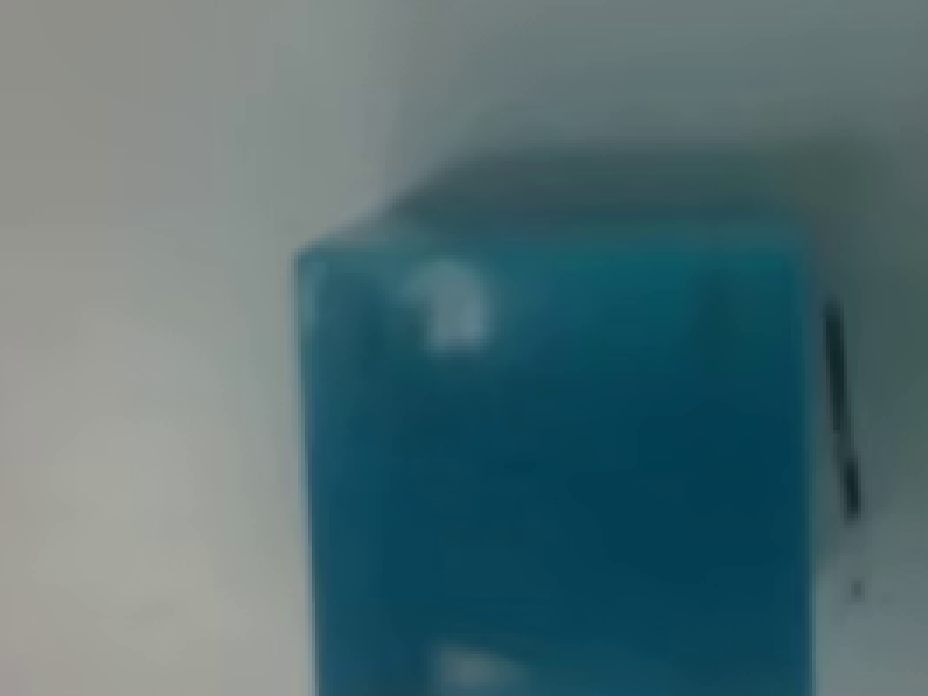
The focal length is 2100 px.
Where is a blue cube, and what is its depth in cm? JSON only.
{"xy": [562, 491], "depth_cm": 16.1}
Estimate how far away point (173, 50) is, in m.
0.201
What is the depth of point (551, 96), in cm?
20.2
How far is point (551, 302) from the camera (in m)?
0.160
